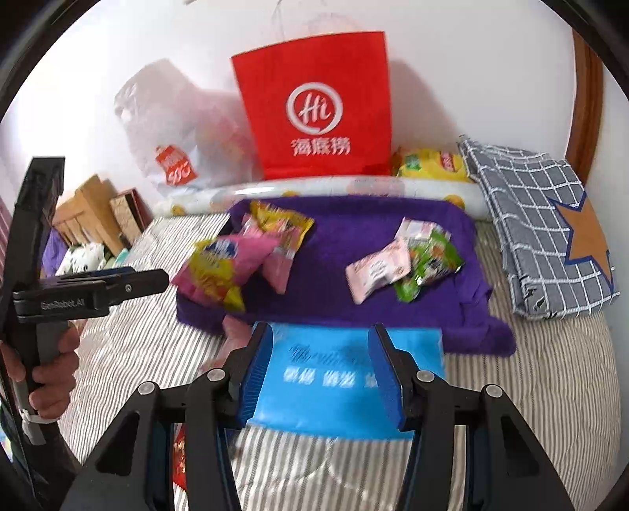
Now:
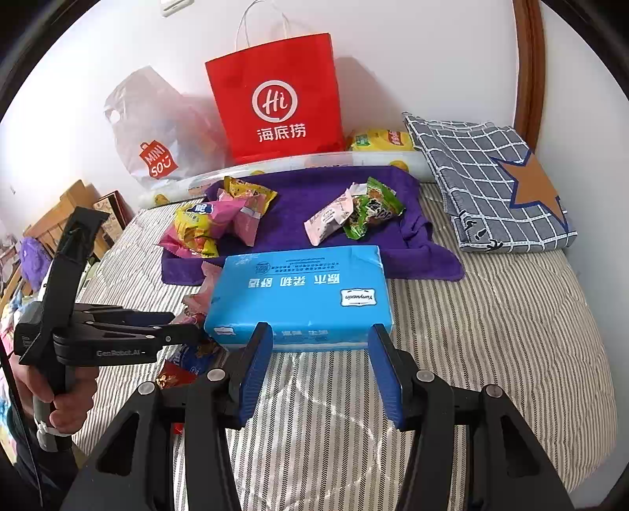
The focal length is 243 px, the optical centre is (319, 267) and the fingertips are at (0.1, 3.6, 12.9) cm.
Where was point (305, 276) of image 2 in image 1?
[354, 373]
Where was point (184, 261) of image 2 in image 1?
[202, 310]
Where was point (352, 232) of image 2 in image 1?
[404, 291]
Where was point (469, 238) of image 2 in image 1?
[527, 308]
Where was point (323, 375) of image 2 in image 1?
[358, 463]
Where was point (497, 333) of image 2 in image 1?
[534, 414]
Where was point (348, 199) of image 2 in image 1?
[402, 249]
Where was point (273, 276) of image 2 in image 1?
[314, 368]
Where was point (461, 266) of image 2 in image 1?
[514, 339]
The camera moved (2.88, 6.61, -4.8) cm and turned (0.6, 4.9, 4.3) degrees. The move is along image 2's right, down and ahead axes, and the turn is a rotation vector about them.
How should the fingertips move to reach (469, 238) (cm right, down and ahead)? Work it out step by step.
In image 1: (527, 308)
Lens distortion: too large to triangulate
Depth ~ 25.2 cm
Right of the camera ~ 18.1 cm
Down from the camera ~ -3.5 cm
Offset = (right, down, depth) - fingertips = (18.1, -3.5, 25.2) - (0.1, 3.6, 12.9) = (18.0, -7.1, 12.3) cm
Is that point where the fingertips would close? no
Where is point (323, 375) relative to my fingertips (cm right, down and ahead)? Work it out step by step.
In image 1: (358, 463)
Lens distortion: too large to triangulate
Depth ~ 20.3 cm
Right of the camera ~ 0.4 cm
Down from the camera ~ 9.7 cm
Offset = (right, down, depth) - fingertips = (0.4, 9.7, 20.3) - (0.1, 3.6, 12.9) = (0.3, 6.1, 7.4) cm
Is that point where the fingertips would close? no
